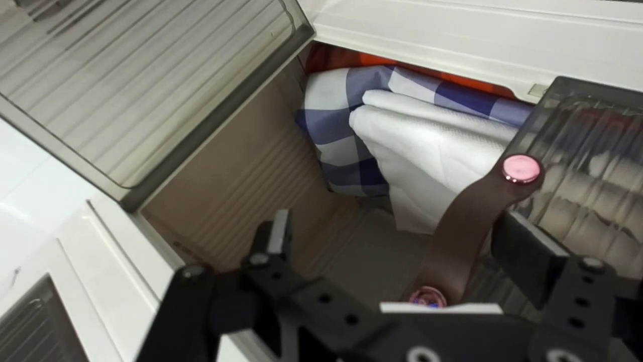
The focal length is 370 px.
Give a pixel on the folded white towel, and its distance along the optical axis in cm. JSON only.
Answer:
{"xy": [427, 141], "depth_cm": 26.9}

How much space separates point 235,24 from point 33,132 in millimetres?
154

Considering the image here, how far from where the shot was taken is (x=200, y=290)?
0.327 ft

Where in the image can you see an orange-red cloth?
(371, 59)

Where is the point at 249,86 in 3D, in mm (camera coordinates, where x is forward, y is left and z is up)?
(297, 58, 76)

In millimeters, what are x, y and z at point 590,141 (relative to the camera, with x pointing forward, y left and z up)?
(174, -127, 19)

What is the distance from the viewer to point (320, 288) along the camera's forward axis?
0.312 feet

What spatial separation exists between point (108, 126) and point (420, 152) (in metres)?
0.221

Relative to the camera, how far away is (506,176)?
0.169 meters

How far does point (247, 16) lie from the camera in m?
0.290

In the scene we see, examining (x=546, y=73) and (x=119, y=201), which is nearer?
(x=546, y=73)

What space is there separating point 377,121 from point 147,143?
177 millimetres

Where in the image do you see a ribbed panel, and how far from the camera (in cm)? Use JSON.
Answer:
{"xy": [166, 85], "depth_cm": 26.4}

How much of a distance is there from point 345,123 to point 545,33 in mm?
176

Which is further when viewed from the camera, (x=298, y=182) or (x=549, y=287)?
(x=298, y=182)

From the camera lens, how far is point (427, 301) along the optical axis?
0.494 ft

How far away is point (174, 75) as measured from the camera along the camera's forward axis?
26.6cm

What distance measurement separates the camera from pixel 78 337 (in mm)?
201

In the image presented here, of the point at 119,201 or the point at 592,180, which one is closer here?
the point at 592,180

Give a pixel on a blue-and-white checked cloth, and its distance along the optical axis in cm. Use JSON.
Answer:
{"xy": [346, 125], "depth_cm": 35.2}

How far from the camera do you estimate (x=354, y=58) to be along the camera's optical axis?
33.0 cm
